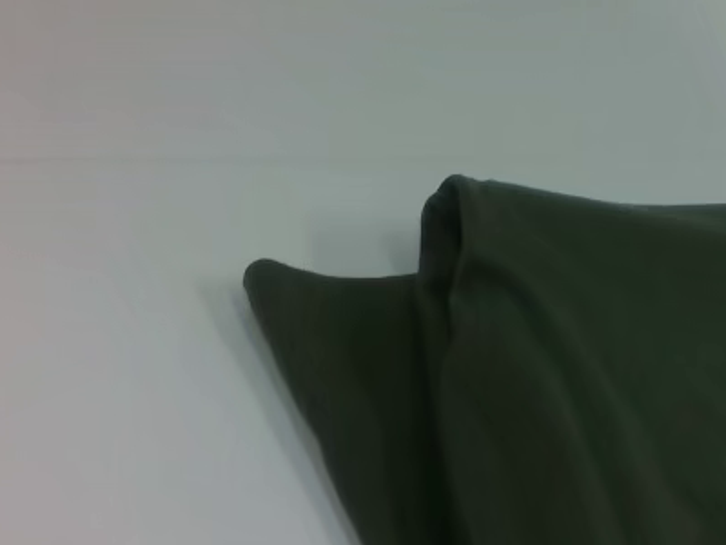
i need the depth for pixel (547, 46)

Estimated at 50.5 centimetres.

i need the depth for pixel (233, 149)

Estimated at 38.9 centimetres.

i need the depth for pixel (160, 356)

Estimated at 30.4 centimetres.

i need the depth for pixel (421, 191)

Estimated at 39.2 centimetres.

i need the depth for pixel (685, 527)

Estimated at 27.6 centimetres.

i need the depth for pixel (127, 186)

Estimated at 36.1 centimetres.

